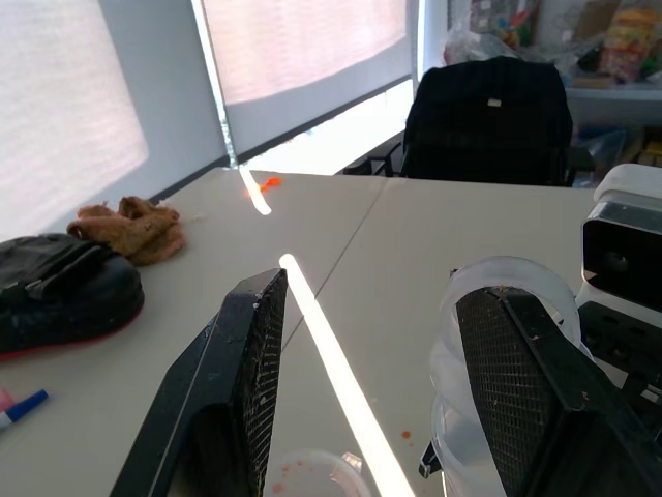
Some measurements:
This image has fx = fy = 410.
Query: So how far away from us is the point at (182,19) in this picture? Answer in centimeters.
Result: Roughly 93.3cm.
Query: the depth at the point at (307,371)? Answer in centimeters.
Result: Roughly 38.9cm.
Query: How big is the depth gap between the point at (240,28) and the point at (557,360)? Answer in centimeters.
Result: Roughly 101.4cm.
Query: Depth reading at the point at (99,173)? Answer in centimeters.
Result: Roughly 83.3cm.
Query: I need to know which of the point at (215,118) and the point at (242,293) is farther from the camera.
Result: The point at (215,118).
